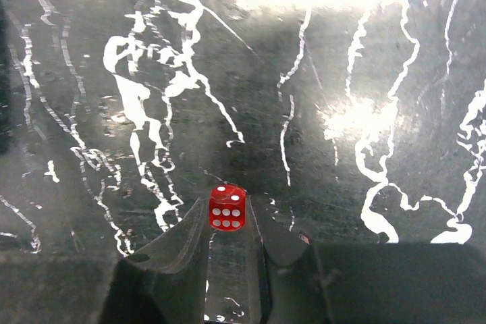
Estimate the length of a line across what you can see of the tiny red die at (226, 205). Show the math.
Real size ~ 2.4 cm
Endpoints: (226, 231), (227, 184)
Size in pixels = sqrt((227 - 226)**2 + (231 - 184)**2) = 47 px
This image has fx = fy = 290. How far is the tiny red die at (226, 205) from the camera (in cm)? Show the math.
Distance from the camera = focal length * real size / size in pixels = 290 * 2.4 / 47 = 14.8 cm
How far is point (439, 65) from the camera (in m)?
0.140
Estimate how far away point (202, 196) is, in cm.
19.0
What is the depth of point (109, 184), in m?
0.198
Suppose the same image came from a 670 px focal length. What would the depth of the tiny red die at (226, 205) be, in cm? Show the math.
Distance from the camera = focal length * real size / size in pixels = 670 * 2.4 / 47 = 34.2 cm
